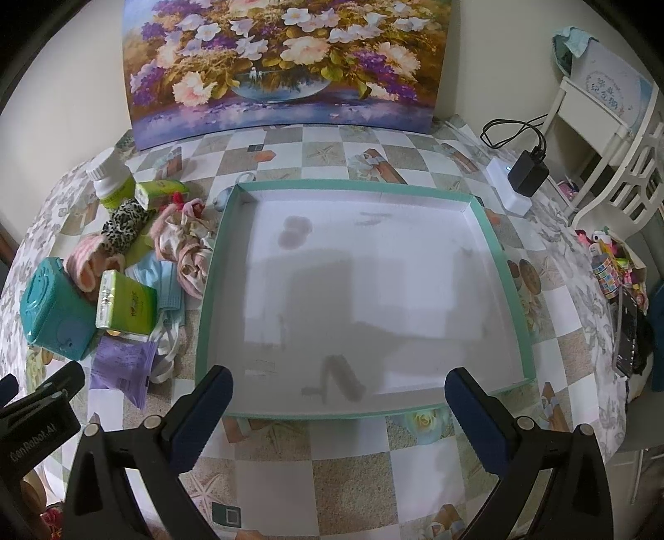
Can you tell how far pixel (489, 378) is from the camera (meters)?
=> It's roughly 0.203 m from the lens.
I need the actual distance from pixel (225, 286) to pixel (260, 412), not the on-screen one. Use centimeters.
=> Close to 11.7 cm.
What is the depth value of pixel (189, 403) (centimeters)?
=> Approximately 7.3 cm.
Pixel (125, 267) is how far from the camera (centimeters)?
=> Maybe 21.9 cm.
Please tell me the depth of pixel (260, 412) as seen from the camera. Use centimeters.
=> I'd estimate 17.9 cm.
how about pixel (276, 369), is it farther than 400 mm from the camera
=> no
